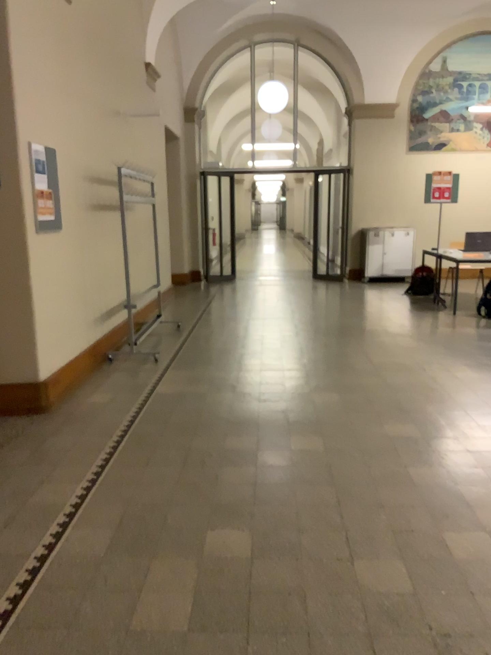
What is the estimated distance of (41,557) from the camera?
86.2 inches

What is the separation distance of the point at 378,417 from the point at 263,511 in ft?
4.57

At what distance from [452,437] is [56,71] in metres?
3.73

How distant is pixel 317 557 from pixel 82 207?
3434 mm

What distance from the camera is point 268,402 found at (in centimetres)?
396

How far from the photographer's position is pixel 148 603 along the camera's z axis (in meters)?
1.93

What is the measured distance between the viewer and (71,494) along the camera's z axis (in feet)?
8.81

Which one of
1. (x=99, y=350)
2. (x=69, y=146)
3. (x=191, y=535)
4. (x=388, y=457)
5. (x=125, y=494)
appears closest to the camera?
(x=191, y=535)

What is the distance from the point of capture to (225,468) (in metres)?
2.94

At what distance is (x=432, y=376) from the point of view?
14.6 ft

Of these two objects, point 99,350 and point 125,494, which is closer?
point 125,494

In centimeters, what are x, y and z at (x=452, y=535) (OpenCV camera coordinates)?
(88, 90, 231)

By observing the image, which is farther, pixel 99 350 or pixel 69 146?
pixel 99 350

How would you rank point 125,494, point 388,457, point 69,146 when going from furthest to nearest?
point 69,146 → point 388,457 → point 125,494

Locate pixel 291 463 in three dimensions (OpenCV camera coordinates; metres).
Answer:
(0.26, 0.78, 2.99)

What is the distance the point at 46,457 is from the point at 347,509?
170 centimetres

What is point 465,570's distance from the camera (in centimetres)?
208

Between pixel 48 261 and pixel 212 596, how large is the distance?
2740mm

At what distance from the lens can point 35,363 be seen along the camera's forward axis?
3764 mm

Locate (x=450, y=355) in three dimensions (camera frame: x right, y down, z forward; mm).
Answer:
(1864, 320, 4969)

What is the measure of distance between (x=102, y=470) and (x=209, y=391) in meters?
1.38

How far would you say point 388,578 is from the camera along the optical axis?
204cm
